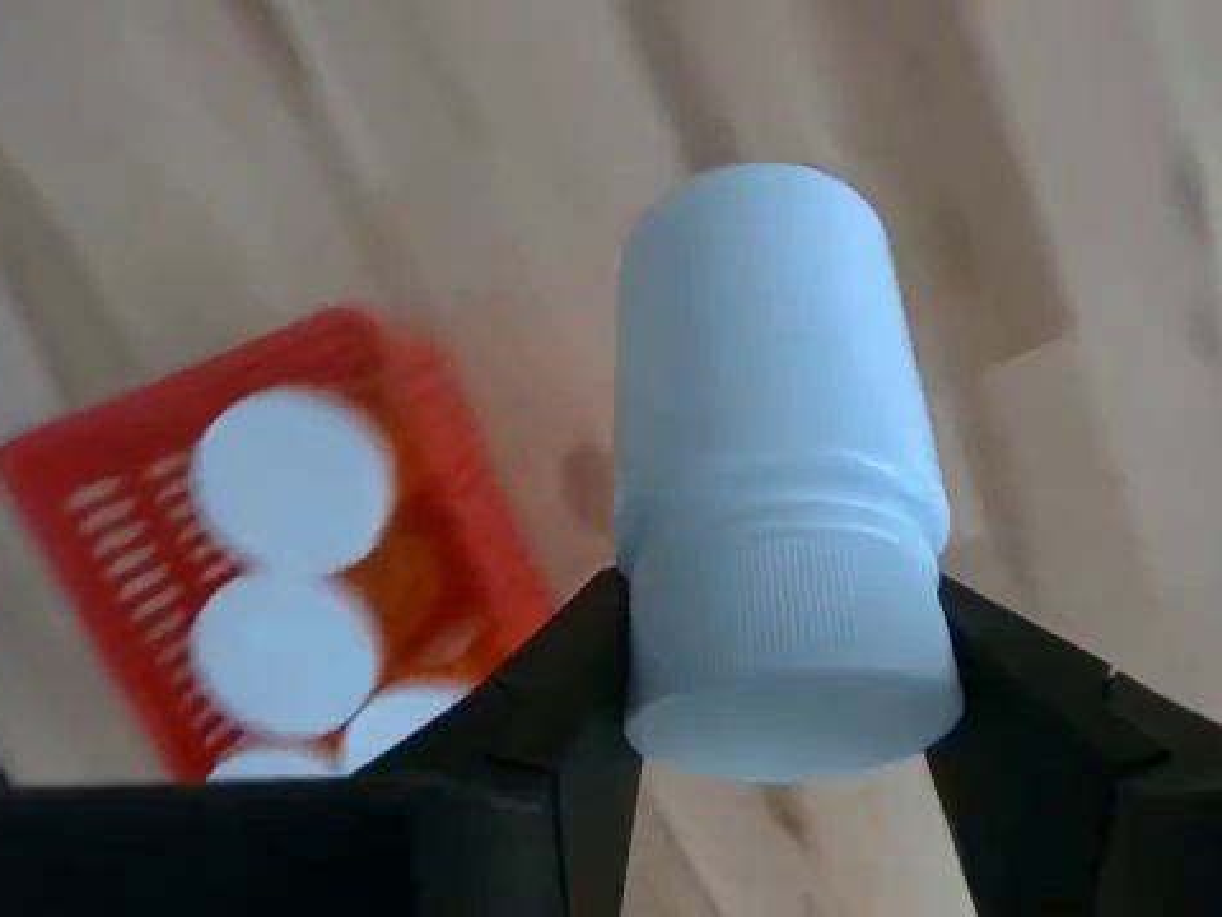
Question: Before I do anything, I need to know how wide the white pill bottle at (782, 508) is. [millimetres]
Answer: The width of the white pill bottle at (782, 508) is 37 mm.

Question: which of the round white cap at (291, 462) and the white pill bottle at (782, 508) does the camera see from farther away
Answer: Of the round white cap at (291, 462) and the white pill bottle at (782, 508), the one farther from the camera is the round white cap.

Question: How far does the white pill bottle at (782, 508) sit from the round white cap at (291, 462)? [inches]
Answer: The 3D distance between the round white cap at (291, 462) and the white pill bottle at (782, 508) comes to 6.0 in.

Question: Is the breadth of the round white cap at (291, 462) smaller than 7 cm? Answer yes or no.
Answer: yes

